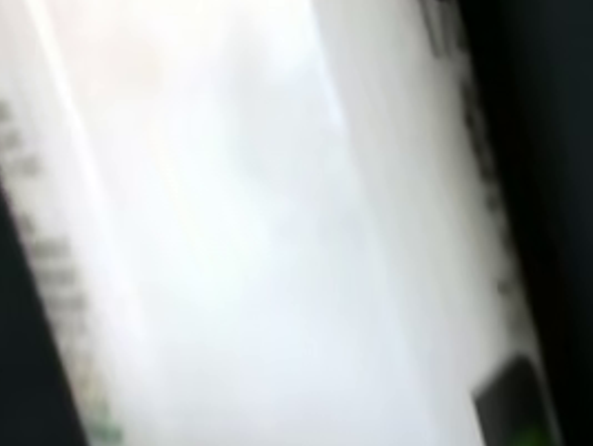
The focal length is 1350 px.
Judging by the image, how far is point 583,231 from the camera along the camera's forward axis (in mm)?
176

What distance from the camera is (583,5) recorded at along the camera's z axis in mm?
173

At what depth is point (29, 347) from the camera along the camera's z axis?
0.608 ft

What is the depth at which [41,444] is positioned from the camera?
187 millimetres

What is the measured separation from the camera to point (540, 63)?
174mm

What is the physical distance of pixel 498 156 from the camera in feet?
0.574

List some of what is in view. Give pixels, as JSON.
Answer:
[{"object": "bottle", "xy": [260, 267]}]
